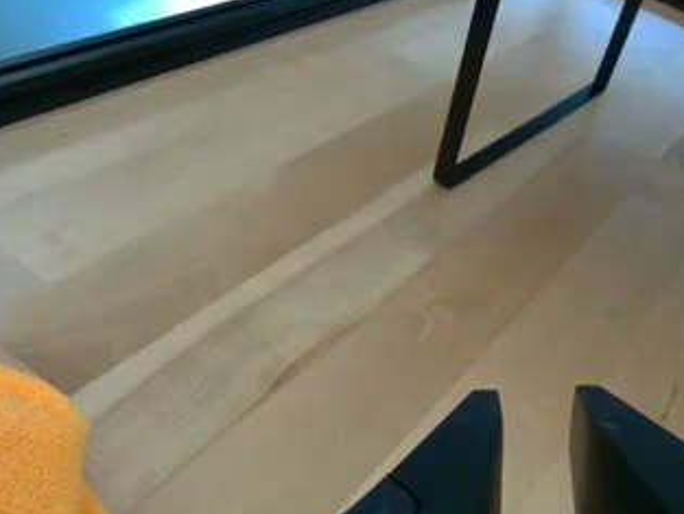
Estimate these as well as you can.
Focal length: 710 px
Query: How far from the camera would you say the point at (637, 136) is, in inches? Leave out the unit.
Result: 17.9
Query: Please report the distance between the lens and the point at (337, 53). [inches] Leave out the unit.
Result: 18.5
Query: Tell me by how much the point at (529, 165) is farther from the camera than the point at (105, 480). [inches] Leave out the unit.
Result: 7.0
Query: The point at (553, 464) is how far from the camera, in inches? Leave out the unit.
Result: 9.9
Query: How far is the point at (300, 193) from where the picture was taken, in inches? Leave out the unit.
Result: 14.0
Query: From the camera, how far is the point at (455, 309), in inches? Leave out the unit.
Result: 12.1
